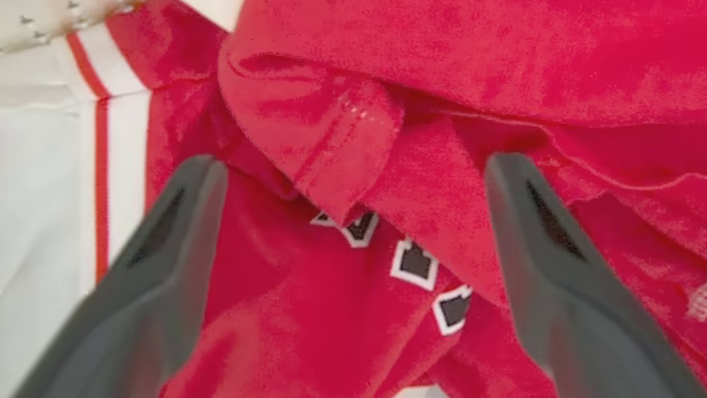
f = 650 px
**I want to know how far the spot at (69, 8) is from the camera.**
16.1 cm

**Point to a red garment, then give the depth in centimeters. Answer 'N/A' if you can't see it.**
(557, 13), 15.1 cm

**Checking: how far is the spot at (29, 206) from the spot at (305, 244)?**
7.6 cm

